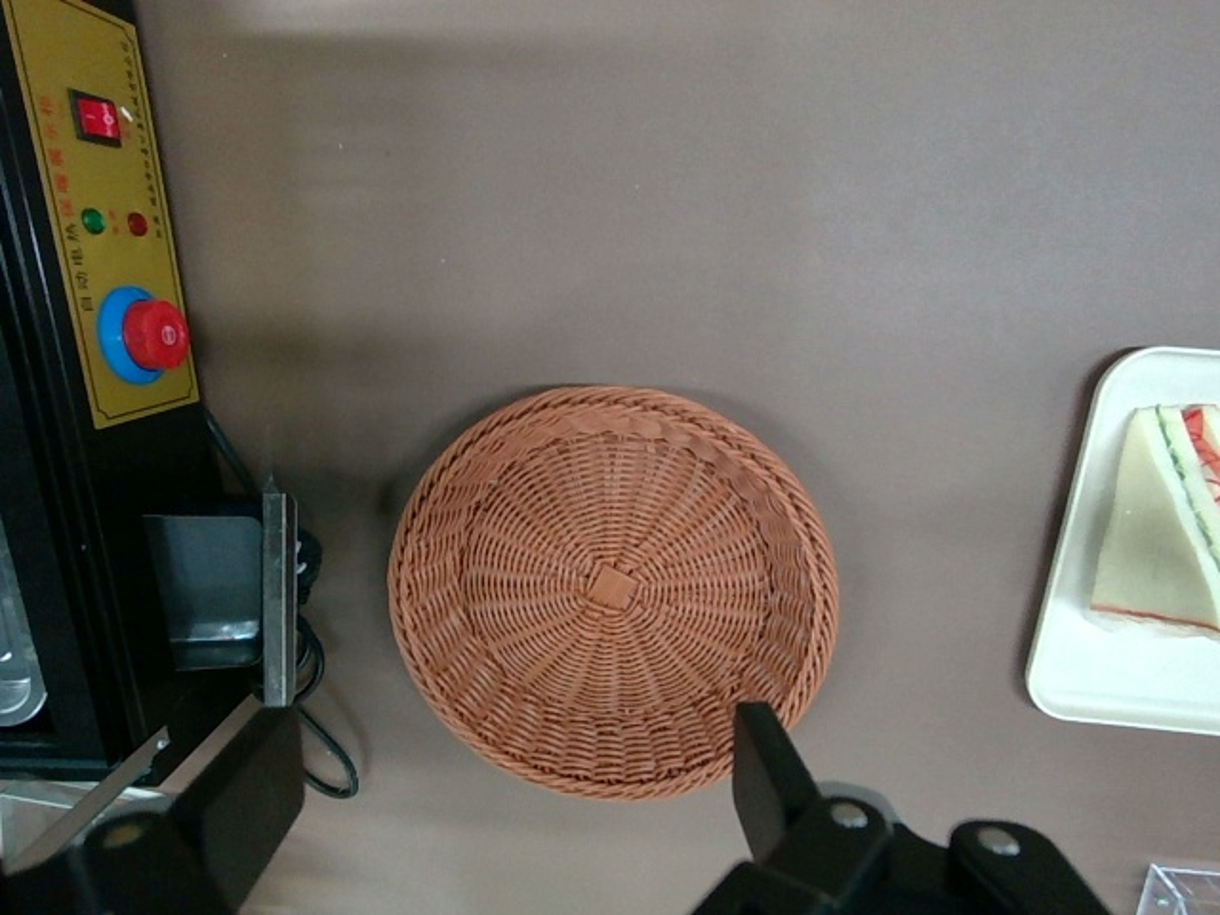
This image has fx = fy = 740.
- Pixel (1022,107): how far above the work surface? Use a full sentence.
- Pixel (1022,107) is 0.0 centimeters above the work surface.
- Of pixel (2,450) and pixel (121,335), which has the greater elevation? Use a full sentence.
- The one that's higher is pixel (2,450).
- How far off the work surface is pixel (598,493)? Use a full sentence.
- Relative to the work surface, the height of pixel (598,493) is 1.6 centimeters.
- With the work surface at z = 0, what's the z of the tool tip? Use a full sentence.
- To bring its tips level with the work surface, the hand must descend 35.0 centimeters.
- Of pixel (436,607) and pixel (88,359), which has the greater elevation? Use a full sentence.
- Of pixel (436,607) and pixel (88,359), pixel (88,359) is higher.
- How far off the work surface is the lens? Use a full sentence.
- The camera is 49.2 centimeters above the work surface.
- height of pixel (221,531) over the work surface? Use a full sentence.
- Pixel (221,531) is 6.8 centimeters above the work surface.
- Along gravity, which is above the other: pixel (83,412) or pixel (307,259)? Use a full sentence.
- The one that's higher is pixel (83,412).
